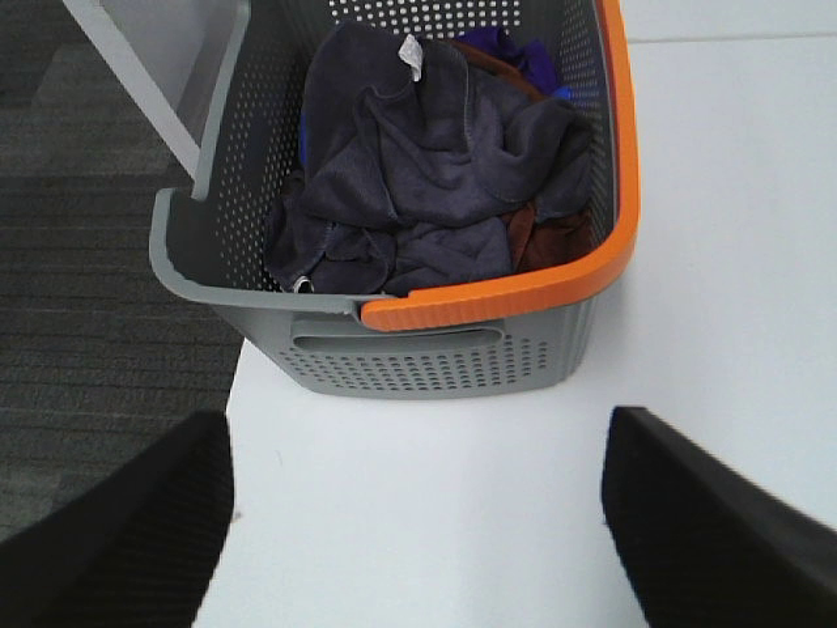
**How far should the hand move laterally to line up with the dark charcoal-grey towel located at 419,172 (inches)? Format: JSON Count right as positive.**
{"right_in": 0.3}

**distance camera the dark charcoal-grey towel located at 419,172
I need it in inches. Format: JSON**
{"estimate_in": 20.1}

